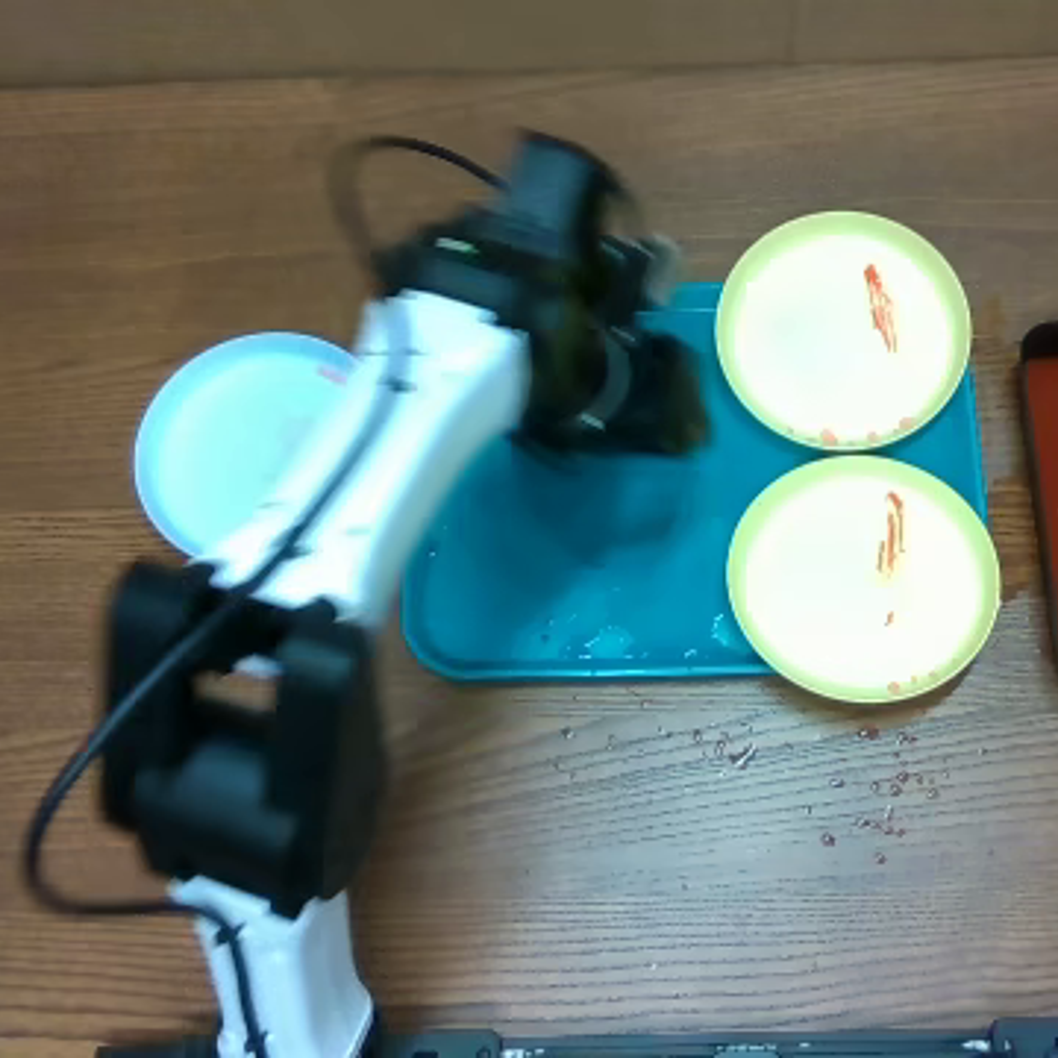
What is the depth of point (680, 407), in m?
0.771
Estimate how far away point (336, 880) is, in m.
0.518
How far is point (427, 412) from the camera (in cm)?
54.5
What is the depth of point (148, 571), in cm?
47.4
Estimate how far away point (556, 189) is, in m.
0.671
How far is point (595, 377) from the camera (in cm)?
73.2
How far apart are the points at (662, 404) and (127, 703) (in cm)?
36.0
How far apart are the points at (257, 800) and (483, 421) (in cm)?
19.7
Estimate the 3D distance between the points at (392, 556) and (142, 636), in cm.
10.4
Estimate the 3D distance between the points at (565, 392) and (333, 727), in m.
0.301
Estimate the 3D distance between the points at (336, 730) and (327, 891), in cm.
8.3
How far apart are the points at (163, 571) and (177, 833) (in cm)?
9.9
